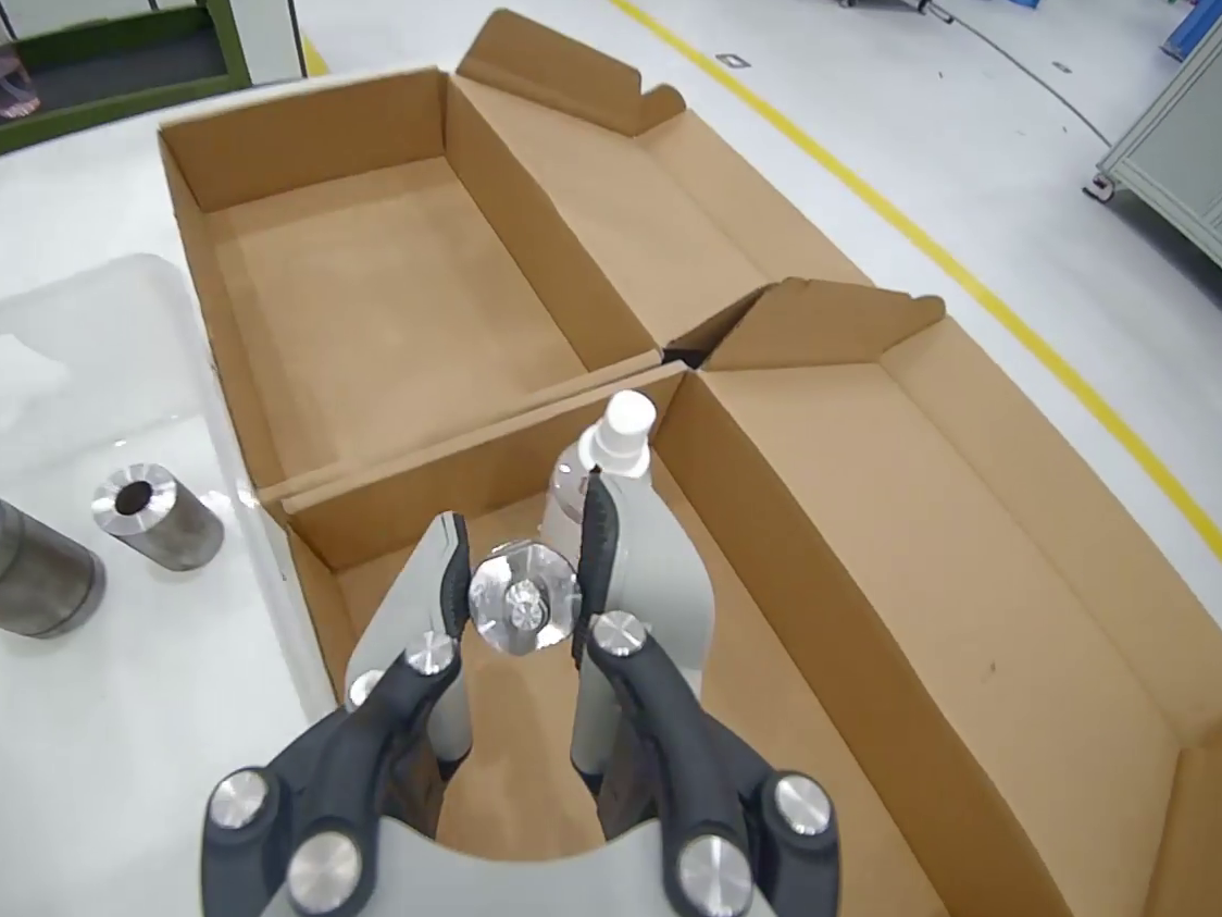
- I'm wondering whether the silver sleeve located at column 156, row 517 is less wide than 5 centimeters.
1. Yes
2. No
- 1. Yes
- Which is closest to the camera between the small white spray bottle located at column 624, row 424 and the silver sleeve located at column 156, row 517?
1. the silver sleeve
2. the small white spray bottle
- 2. the small white spray bottle
